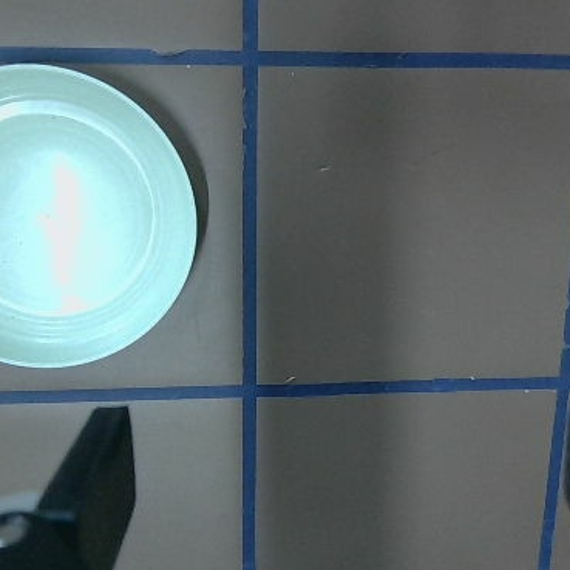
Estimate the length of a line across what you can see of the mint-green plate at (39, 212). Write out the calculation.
Physical size: about 19.6 cm
Edge pixels: (1, 361), (73, 72)
Size in pixels = sqrt((73 - 1)^2 + (361 - 72)^2) = 298 px
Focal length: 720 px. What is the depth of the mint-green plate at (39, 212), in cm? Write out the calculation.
Distance from the camera = focal length * physical size / size in pixels = 720 * 19.6 / 298 = 47.4 cm
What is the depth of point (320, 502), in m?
0.55
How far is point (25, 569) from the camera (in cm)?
9.2
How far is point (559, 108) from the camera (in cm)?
50.1
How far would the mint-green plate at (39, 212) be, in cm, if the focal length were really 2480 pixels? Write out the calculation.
Distance from the camera = focal length * physical size / size in pixels = 2480 * 19.6 / 298 = 163.1 cm
